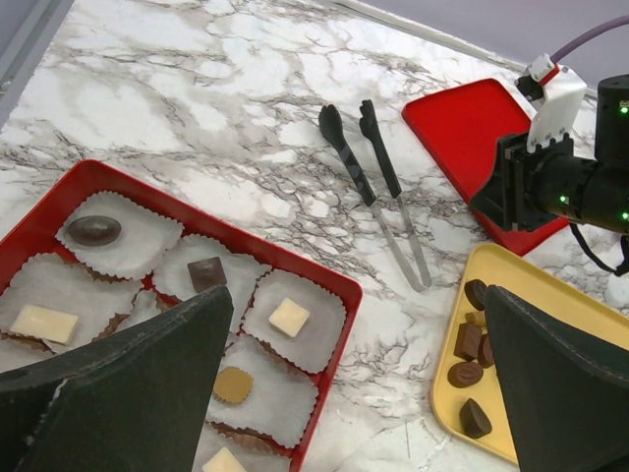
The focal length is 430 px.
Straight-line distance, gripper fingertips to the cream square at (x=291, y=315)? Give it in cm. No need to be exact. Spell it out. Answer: twenty-four centimetres
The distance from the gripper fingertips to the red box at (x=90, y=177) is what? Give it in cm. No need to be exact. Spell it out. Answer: thirty centimetres
